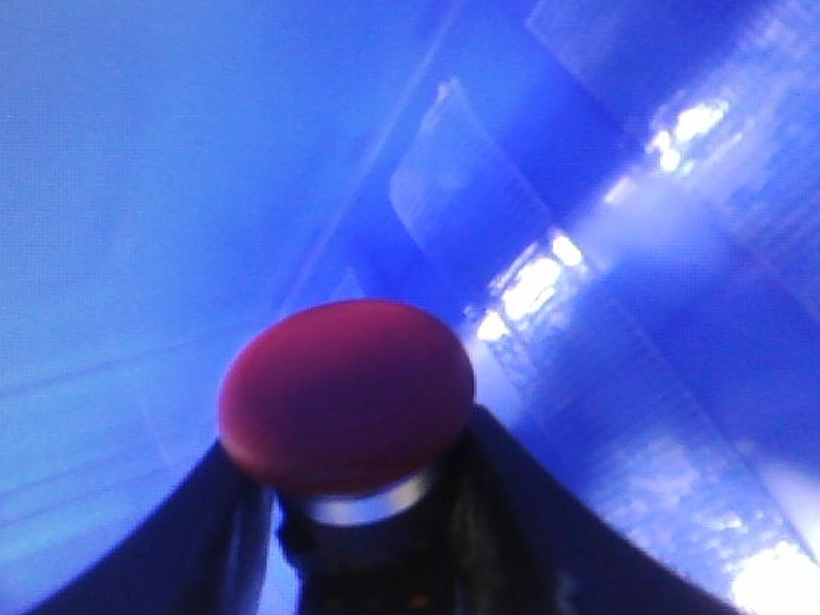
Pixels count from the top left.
Question: How much do the fingers need to go left or right to get in line with the red button at <348, 394>?
Answer: Left by 0.1 inches

Question: In the eye-in-hand camera, how far vertically is the red button at <348, 394> from the gripper's approach line?
Answer: Up by 0.9 inches

